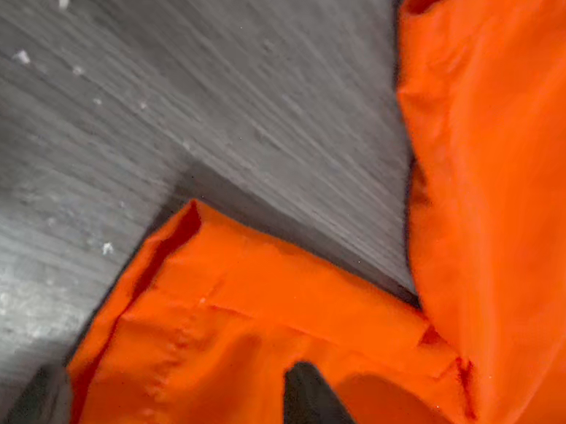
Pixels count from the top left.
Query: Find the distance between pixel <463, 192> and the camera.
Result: Around 0.208 metres.
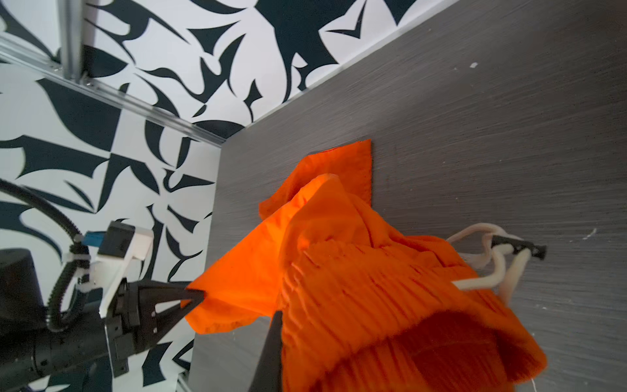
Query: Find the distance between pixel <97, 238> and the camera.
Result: Around 0.245 metres.
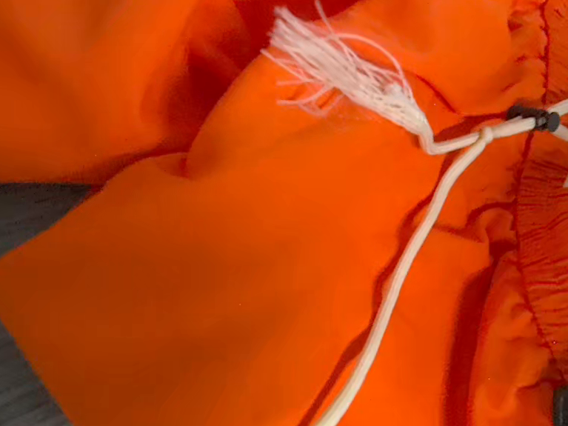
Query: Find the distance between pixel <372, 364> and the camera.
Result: Around 0.179 metres.
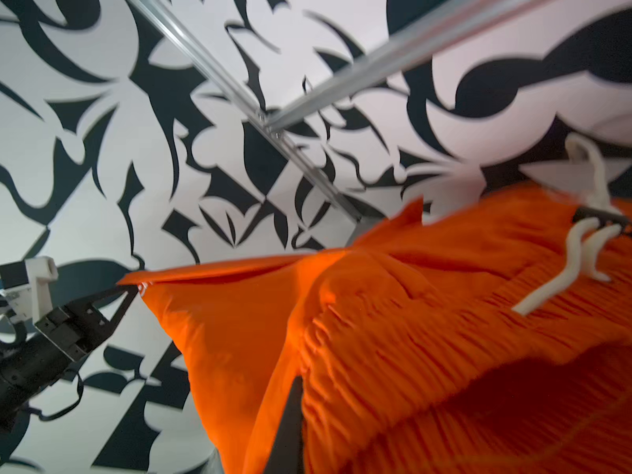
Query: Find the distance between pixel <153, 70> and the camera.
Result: Around 0.613 metres.
